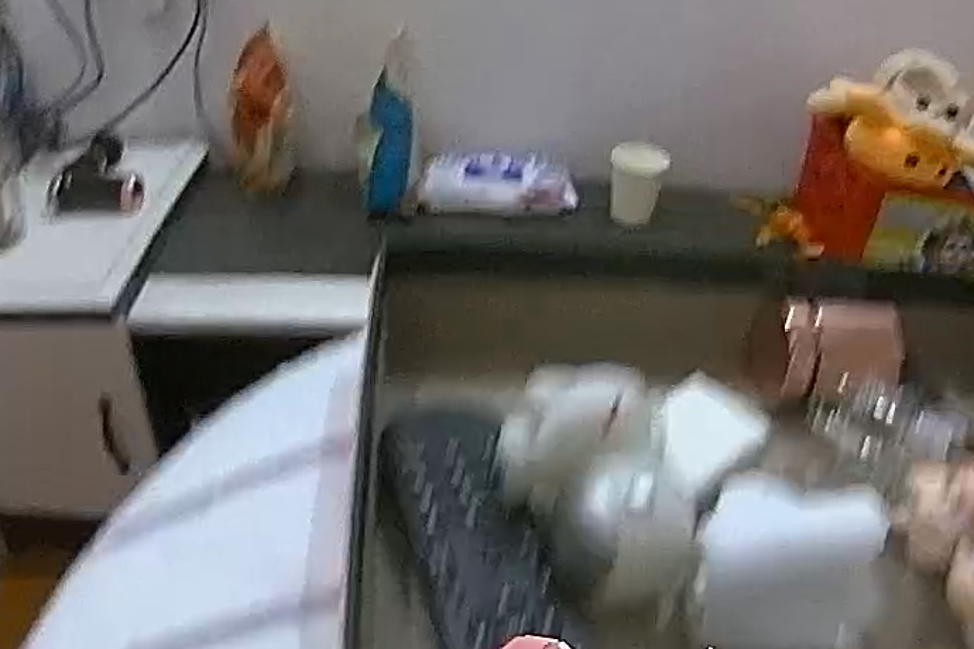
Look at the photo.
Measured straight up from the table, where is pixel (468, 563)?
About 1.6 centimetres
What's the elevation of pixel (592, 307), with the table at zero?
About 2.8 centimetres
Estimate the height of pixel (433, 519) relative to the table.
About 1.7 centimetres
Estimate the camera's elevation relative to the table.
About 23.0 centimetres
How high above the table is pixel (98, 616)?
About 0.0 centimetres
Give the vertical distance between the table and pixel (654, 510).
About 4.7 centimetres
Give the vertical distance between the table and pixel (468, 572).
About 1.6 centimetres
